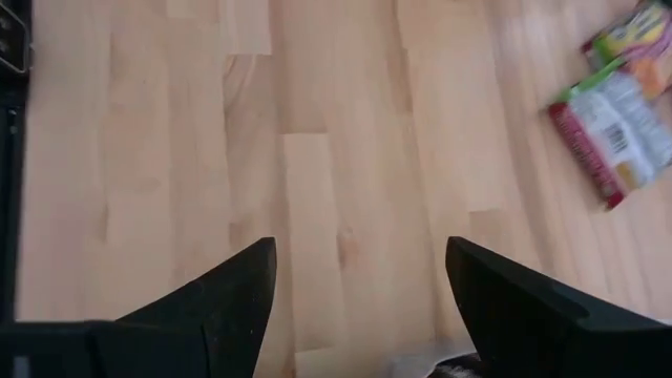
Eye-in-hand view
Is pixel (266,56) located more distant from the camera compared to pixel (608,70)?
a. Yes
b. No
b. No
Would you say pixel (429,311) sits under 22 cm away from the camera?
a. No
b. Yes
a. No
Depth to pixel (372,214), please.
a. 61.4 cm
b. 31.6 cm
b. 31.6 cm
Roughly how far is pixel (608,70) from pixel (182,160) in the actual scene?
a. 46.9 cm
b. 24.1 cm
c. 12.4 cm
a. 46.9 cm
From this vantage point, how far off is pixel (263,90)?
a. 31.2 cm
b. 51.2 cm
a. 31.2 cm
